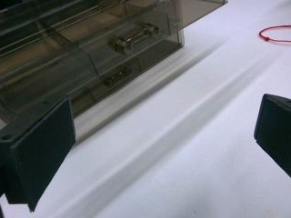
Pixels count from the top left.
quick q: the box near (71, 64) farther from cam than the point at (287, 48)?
No.

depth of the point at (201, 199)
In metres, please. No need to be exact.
Roughly 0.13 metres from the viewpoint.

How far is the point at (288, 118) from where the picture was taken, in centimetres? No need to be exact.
7 centimetres from the camera.

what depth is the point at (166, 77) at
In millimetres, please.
It's about 245 millimetres away.

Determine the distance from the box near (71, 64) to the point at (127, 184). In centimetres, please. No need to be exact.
Close to 10 centimetres.

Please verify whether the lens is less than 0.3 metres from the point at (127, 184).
Yes.

